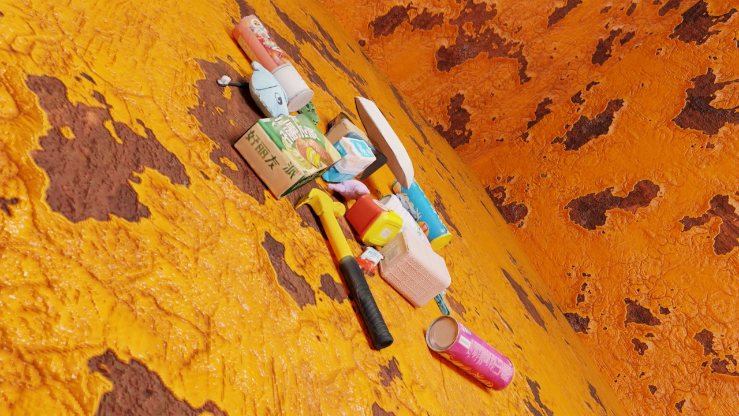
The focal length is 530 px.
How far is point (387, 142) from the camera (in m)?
1.251
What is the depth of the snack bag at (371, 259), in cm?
93.7
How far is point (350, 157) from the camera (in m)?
1.065
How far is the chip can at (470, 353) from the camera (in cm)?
99.7
